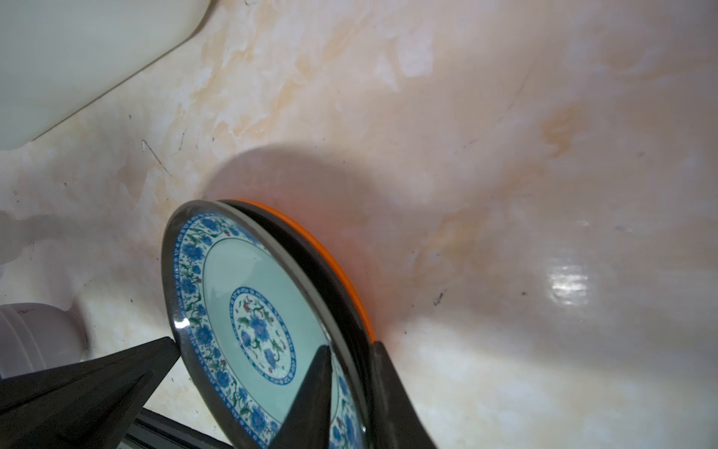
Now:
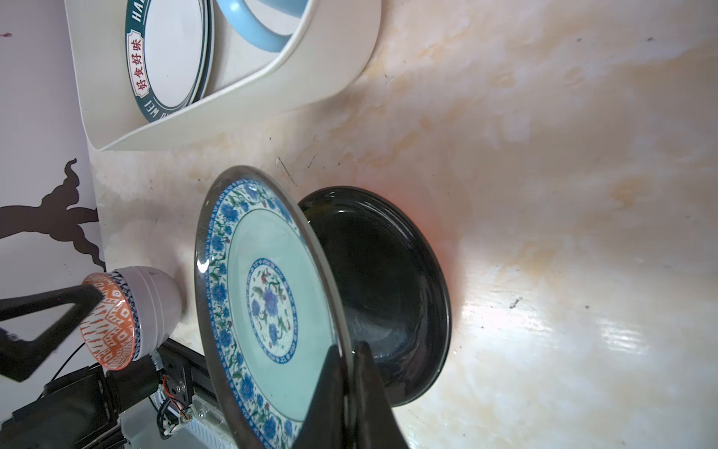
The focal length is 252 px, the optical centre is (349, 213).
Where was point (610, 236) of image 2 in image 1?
[545, 195]
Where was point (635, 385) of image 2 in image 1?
[586, 385]
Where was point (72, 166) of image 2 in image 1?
out of view
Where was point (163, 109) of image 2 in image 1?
out of view
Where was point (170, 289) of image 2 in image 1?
[56, 325]
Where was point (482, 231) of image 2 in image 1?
[391, 208]
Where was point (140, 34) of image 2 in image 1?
out of view
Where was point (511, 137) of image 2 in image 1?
[411, 70]
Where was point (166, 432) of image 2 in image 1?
out of view
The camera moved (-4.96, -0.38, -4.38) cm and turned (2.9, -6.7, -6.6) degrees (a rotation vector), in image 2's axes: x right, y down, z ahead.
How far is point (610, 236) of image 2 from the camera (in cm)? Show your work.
Same point in image 1: (545, 195)
Lens distortion: small
With the camera's turn undone = (545, 195) rotated by (-2.9, 6.7, 6.6) degrees = (597, 233)
Disparity in x = 597 − 610 = -13 px
Pixels from centre = 597 − 349 = 248 px
Depth = (focal length × move right − pixels from centre × move ahead) / disparity = (252 × (-4.96) − 248 × (-4.38)) / (-13) = (-1249.92 − (-1086.24)) / (-13) = -163.68 / (-13) = 12.6 cm
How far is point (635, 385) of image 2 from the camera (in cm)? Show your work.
Same point in image 1: (586, 385)
Lens distortion: small, but non-square pixels can throw off triangulation
Depth by eye ≈ 12.4 cm
